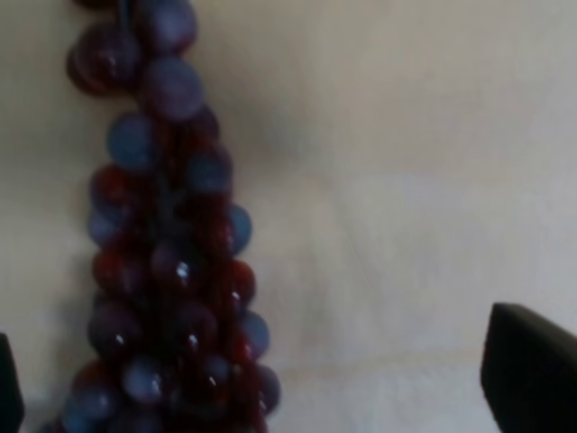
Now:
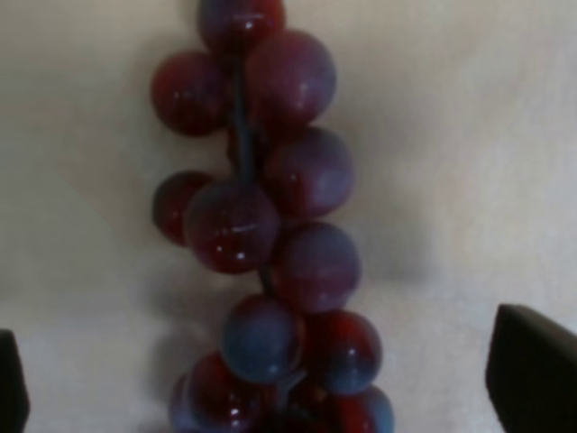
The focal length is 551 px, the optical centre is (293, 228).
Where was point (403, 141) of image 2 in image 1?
[254, 31]
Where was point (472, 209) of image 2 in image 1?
[311, 85]
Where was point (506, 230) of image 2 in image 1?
[337, 102]
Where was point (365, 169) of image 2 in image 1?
[228, 53]
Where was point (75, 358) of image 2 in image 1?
[20, 202]
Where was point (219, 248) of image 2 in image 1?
[94, 73]
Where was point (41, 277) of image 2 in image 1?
out of view
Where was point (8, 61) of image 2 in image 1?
out of view
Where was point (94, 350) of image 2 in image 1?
[34, 196]
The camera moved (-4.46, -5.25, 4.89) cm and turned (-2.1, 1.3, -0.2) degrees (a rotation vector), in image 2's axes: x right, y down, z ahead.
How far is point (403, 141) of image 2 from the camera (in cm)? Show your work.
Match in image 1: (254, 31)
Lens distortion: small
Corrected for the turn = (254, 31) rotated by (2.1, -1.3, 0.2) degrees = (242, 7)
Parallax in x = 242 - 403 = -161 px
Pixels from centre = 242 - 293 = -51 px
Depth = (focal length * move right - pixels from centre * move ahead) / parallax = (551 * (-4.46) - (-51) * 4.89) / (-161) = (-2457.46 - (-249.39)) / (-161) = -2208.07 / (-161) = 13.7 cm
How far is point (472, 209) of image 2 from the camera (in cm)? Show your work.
Match in image 1: (311, 85)
Lens distortion: small
Corrected for the turn = (311, 85) rotated by (2.1, -1.3, 0.2) degrees = (299, 63)
Parallax in x = 299 - 472 = -173 px
Pixels from centre = 299 - 293 = 6 px
Depth = (focal length * move right - pixels from centre * move ahead) / parallax = (551 * (-4.46) - 6 * 4.89) / (-173) = (-2457.46 - 29.34) / (-173) = -2486.8 / (-173) = 14.4 cm
